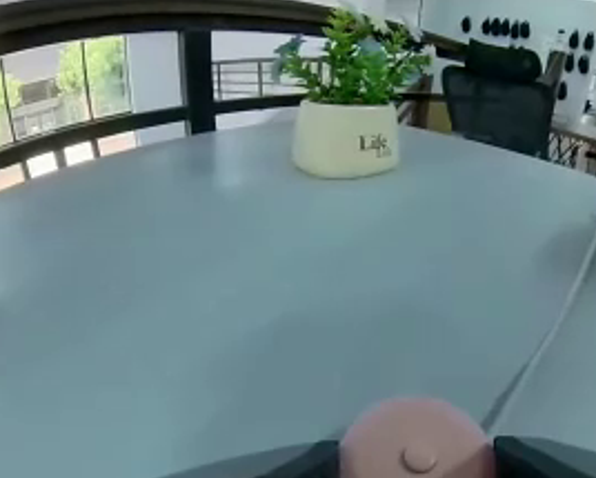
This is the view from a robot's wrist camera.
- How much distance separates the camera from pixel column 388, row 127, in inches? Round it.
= 15
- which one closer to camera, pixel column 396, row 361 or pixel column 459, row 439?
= pixel column 459, row 439
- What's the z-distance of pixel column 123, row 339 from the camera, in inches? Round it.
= 7
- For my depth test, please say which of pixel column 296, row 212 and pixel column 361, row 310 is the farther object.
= pixel column 296, row 212
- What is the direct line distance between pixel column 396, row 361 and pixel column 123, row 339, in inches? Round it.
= 5
